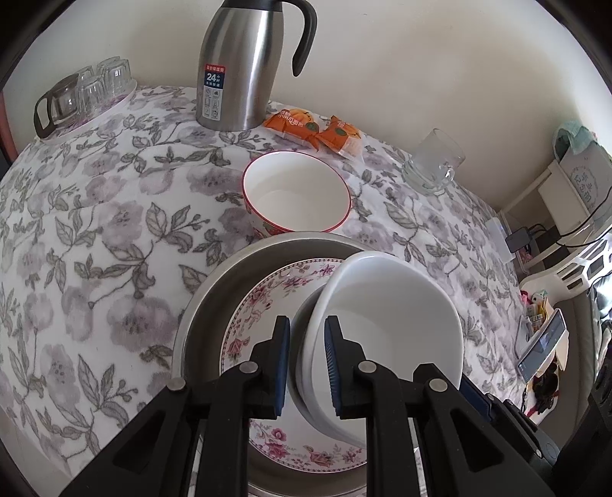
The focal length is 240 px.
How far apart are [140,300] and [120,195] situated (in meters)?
0.15

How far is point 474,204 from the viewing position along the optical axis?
1.573 feet

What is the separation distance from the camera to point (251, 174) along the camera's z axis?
0.23 meters

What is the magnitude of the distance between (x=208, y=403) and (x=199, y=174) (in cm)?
28.2

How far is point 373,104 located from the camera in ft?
1.35

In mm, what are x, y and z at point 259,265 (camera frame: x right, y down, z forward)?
(-35, 2, 182)

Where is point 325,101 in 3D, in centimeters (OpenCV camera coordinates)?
(4.5, -35.0, 42.2)

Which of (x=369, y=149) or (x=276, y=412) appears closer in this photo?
(x=276, y=412)

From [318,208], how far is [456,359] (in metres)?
0.23

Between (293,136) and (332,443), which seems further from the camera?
(293,136)

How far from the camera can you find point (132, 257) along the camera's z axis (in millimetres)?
203

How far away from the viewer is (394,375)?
0.07 m

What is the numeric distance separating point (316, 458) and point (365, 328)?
114 mm

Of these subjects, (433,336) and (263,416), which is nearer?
(263,416)

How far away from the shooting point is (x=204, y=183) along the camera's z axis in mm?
267

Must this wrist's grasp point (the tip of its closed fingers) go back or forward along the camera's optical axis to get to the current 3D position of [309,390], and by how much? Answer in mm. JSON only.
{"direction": "back", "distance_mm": 46}

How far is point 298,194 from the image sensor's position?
291 millimetres

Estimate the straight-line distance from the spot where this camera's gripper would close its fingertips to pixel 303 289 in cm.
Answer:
7.4

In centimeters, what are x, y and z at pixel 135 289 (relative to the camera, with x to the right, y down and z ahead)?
(-17.1, 2.6, 19.2)

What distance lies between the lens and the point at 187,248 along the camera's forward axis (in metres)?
0.23

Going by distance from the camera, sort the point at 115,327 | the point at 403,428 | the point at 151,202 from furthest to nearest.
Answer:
1. the point at 151,202
2. the point at 115,327
3. the point at 403,428

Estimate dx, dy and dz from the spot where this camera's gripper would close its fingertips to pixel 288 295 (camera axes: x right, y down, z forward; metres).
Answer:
(-0.013, -0.008, 0.067)

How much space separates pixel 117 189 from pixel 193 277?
175 mm

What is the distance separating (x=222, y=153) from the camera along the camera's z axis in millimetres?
287

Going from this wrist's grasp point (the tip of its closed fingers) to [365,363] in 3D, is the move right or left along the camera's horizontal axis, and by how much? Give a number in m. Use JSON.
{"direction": "right", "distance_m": 0.022}

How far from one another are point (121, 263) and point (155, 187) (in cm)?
10.8

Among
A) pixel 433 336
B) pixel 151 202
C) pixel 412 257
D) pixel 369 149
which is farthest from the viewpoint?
pixel 369 149
